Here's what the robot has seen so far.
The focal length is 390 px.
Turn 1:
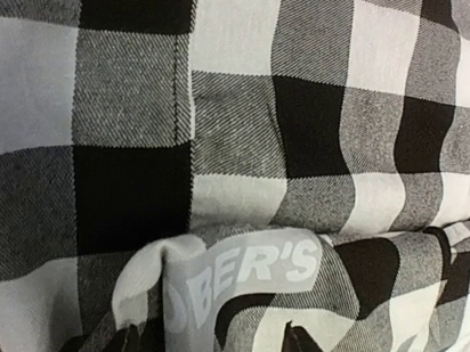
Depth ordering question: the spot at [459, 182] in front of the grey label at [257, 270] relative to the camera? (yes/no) No.
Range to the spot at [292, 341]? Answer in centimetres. 8.7 centimeters.
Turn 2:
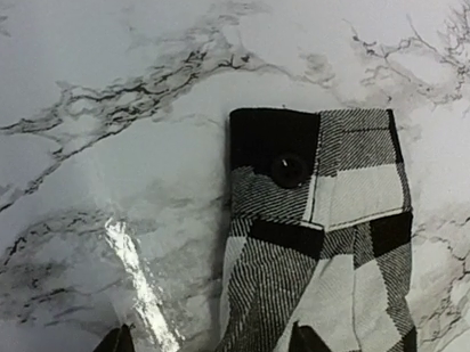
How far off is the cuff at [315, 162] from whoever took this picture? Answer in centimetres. 12.7 centimeters.
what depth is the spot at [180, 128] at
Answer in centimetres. 13.6 centimeters.
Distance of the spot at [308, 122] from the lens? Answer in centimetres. 13.0 centimeters.
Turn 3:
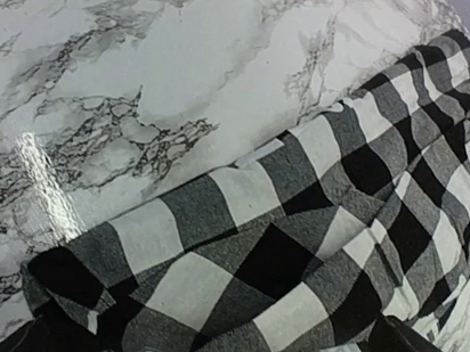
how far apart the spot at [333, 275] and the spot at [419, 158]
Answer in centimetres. 16.0 centimeters.
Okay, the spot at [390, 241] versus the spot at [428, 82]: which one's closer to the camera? The spot at [390, 241].
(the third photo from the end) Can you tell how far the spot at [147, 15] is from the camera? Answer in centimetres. 11.7 centimeters.
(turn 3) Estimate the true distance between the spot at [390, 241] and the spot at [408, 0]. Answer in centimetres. 38.5 centimeters.
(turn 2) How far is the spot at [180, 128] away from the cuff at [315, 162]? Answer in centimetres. 4.9 centimeters.
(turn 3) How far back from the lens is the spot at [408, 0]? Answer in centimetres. 46.5 centimeters.
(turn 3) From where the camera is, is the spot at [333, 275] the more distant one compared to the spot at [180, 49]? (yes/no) No.
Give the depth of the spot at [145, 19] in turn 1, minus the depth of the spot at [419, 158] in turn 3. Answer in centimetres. -19.9 centimeters.
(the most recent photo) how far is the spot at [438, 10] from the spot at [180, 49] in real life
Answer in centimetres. 46.9 centimeters.
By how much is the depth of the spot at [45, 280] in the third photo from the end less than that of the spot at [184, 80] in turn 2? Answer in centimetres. 2.9 centimeters.
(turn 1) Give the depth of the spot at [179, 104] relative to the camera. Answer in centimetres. 12.7 centimeters.
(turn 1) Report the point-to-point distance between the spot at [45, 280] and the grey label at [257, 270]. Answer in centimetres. 7.1 centimeters.
